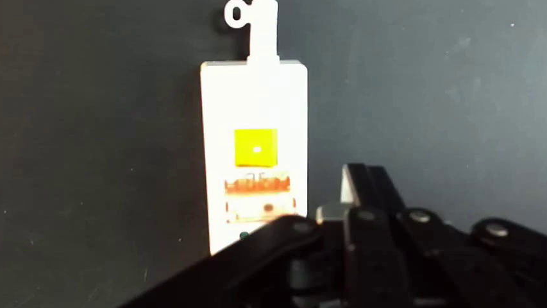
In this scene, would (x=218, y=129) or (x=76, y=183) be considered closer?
(x=218, y=129)

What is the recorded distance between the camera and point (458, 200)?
0.950 ft

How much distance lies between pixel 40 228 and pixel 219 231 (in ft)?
0.34

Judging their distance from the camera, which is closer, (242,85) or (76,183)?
(242,85)

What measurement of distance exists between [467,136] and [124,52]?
7.88 inches

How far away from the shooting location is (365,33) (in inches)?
10.04

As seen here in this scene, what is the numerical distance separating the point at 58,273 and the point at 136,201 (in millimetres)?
61

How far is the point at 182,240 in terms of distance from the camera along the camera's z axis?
274 millimetres

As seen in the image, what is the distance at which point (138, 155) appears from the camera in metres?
0.26

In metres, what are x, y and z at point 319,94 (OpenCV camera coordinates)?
(0.025, -0.033, 0.261)

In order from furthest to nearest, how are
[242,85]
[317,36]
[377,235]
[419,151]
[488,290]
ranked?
[419,151] → [317,36] → [242,85] → [377,235] → [488,290]

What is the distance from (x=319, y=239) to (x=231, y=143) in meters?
0.11

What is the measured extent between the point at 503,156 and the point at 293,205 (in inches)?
5.55

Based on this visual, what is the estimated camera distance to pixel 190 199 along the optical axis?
268 mm

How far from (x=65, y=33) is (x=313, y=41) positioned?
0.13m

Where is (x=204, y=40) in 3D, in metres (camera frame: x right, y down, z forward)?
(-0.036, -0.060, 0.246)

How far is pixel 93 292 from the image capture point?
27.6cm

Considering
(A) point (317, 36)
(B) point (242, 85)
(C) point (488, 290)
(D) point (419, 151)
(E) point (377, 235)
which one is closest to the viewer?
(C) point (488, 290)

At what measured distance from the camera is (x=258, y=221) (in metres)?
0.24

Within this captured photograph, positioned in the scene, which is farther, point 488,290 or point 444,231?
point 444,231

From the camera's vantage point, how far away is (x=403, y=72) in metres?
0.26

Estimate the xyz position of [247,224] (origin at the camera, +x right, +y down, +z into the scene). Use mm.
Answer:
(-13, 36, 241)

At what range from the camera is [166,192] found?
26.6cm
